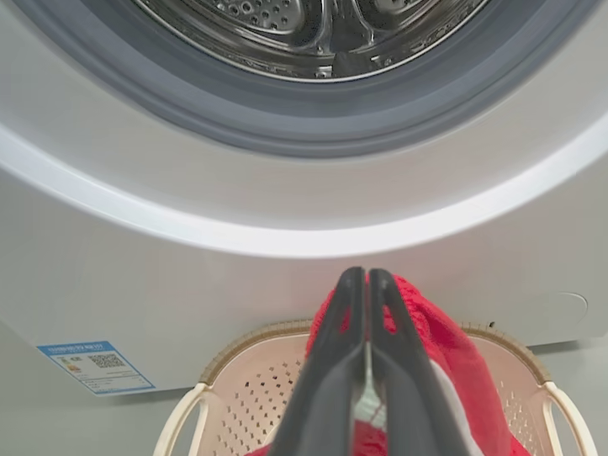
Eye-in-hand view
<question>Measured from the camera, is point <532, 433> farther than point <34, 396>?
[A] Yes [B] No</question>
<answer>[B] No</answer>
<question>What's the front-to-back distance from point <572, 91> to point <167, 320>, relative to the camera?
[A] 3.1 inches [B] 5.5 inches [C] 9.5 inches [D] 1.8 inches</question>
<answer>[B] 5.5 inches</answer>
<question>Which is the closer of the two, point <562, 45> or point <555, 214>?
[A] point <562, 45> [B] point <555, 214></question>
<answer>[A] point <562, 45></answer>
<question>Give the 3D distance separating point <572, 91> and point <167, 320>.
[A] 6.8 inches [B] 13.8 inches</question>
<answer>[B] 13.8 inches</answer>
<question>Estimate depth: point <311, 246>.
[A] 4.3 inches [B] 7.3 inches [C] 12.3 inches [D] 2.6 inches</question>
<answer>[C] 12.3 inches</answer>
